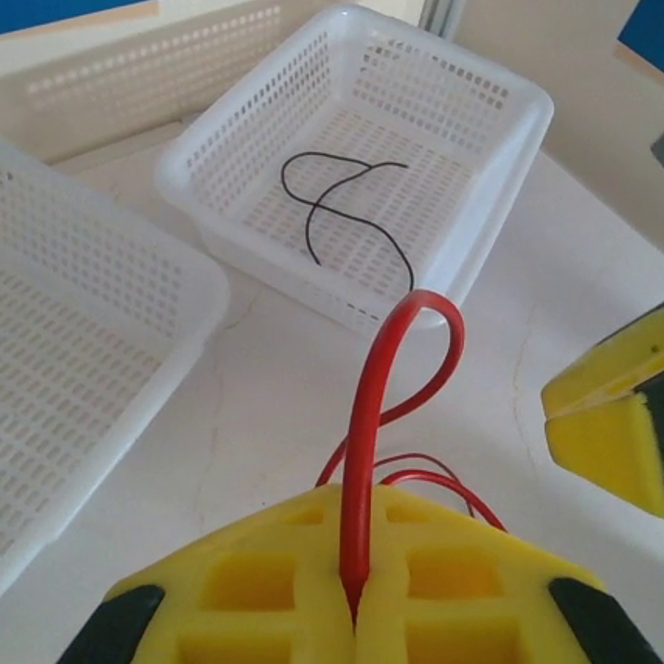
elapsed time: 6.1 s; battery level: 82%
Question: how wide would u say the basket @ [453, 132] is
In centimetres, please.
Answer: About 27.2 cm.

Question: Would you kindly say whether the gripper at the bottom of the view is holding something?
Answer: Yes, it is.

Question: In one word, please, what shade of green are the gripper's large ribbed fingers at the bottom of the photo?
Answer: Yellow

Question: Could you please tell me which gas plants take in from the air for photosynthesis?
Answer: Plants take in carbon dioxide for photosynthesis.

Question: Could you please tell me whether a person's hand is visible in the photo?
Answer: No, it isn't.

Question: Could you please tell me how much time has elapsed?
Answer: The elapsed time is 6.1 seconds.

